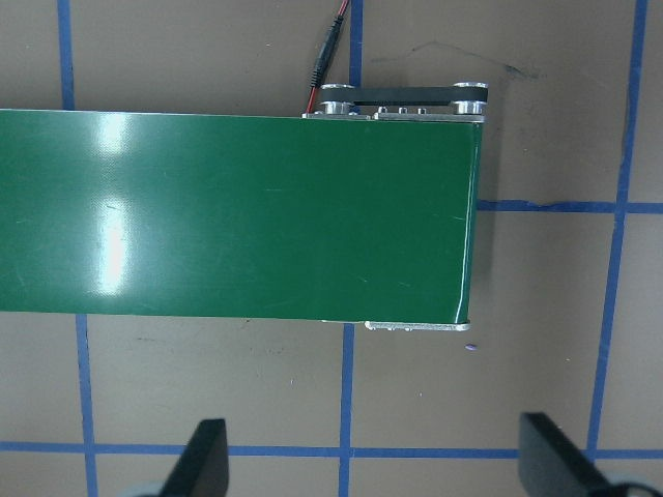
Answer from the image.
### What's the depth to the point at x=26, y=118?
A. 123.8 cm
B. 34.5 cm
C. 65.3 cm
D. 18.2 cm
B

### Determine whether the point at x=244, y=173 is located at a distance greater than 70 cm from the camera.
A. No
B. Yes
A

### is the point at x=19, y=289 further away than 20 cm from cam
A. No
B. Yes
B

### Let me know the depth of the point at x=485, y=332.
A. 84.4 cm
B. 44.3 cm
B

### From this vantage point, how far off is the point at x=539, y=186?
A. 85.1 cm
B. 42.1 cm
B

